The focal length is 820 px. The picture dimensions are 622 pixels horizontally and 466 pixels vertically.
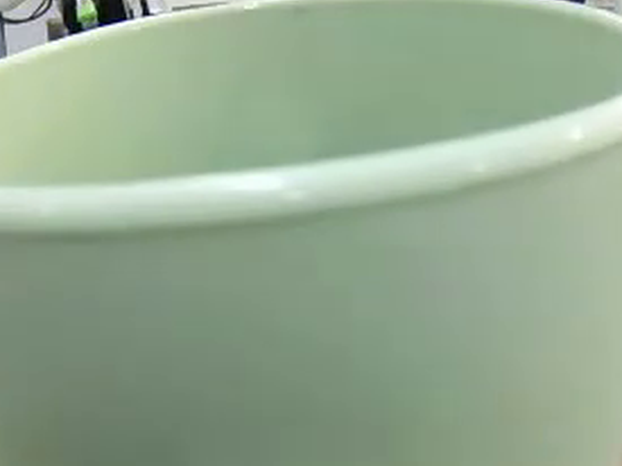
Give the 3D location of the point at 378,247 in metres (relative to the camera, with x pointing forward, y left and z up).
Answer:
(0.049, -0.004, -0.001)

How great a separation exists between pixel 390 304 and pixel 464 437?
0.046 feet

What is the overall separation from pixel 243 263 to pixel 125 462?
20 millimetres

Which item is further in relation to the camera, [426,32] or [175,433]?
[426,32]

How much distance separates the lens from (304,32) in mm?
113

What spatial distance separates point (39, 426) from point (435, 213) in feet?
0.109

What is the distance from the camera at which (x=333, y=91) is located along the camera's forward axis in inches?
4.54

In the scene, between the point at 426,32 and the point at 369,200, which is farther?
the point at 426,32

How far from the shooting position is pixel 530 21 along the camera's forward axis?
3.76 inches

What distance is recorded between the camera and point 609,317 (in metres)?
0.061

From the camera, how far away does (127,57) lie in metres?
0.109

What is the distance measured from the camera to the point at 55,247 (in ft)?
0.161

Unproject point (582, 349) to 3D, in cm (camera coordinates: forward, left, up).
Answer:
(6.0, -2.1, -0.9)

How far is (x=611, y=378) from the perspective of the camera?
0.212ft

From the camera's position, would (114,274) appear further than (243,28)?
No

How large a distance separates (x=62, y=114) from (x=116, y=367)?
5.9 centimetres

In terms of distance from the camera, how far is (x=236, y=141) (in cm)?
11.7

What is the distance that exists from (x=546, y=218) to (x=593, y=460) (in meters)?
0.028

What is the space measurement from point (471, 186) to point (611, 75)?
4.5 centimetres

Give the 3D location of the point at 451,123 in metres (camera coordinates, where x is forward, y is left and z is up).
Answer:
(0.109, -0.019, 0.015)

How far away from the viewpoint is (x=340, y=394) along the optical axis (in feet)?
0.175
